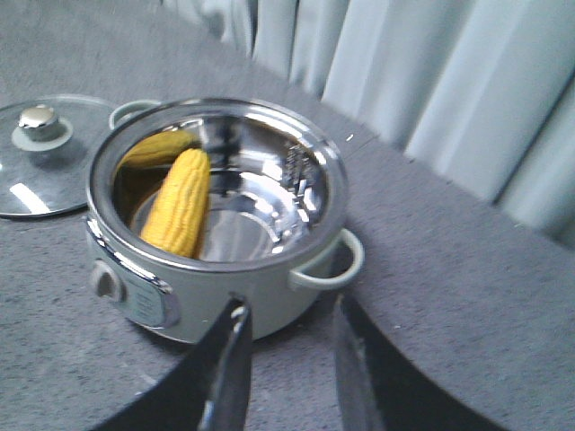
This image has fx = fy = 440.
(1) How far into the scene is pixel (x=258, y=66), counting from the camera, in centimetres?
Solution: 81.4 centimetres
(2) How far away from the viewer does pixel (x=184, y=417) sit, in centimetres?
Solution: 6.6 centimetres
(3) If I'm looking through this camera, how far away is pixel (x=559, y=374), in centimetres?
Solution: 45.8 centimetres
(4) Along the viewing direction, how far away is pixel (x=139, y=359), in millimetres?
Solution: 412 millimetres
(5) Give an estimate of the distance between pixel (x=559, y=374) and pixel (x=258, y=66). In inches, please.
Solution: 25.7 inches
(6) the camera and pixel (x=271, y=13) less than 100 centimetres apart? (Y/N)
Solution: Y
